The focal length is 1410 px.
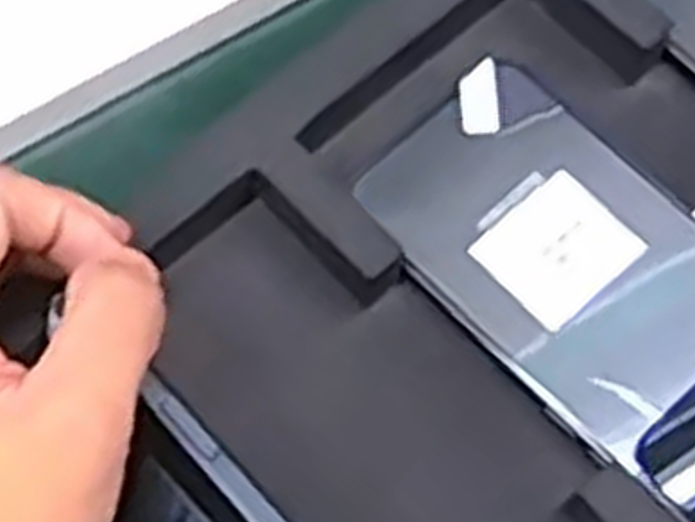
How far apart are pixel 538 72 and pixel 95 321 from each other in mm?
198

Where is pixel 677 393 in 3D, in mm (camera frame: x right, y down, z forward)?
(95, 39, 418)

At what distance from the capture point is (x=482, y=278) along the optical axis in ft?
1.41

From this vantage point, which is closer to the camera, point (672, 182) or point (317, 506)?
point (317, 506)

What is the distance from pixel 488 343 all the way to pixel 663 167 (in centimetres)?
8.3

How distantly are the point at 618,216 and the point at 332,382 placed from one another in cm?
10.4

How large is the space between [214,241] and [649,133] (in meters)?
0.14

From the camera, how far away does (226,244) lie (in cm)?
43.3

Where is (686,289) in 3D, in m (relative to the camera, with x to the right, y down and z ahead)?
(0.101, 0.009, 0.432)

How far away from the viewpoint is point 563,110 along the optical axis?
0.46 m

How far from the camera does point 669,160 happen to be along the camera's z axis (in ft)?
1.49

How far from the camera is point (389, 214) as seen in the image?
0.43m

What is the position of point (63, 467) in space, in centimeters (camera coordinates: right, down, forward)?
(-6.5, 4.7, 32.0)

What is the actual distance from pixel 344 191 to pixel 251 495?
126 mm

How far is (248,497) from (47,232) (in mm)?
86

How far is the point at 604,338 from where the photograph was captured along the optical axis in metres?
0.42

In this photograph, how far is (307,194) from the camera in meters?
0.42

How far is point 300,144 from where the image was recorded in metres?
0.43

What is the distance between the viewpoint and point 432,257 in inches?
16.94
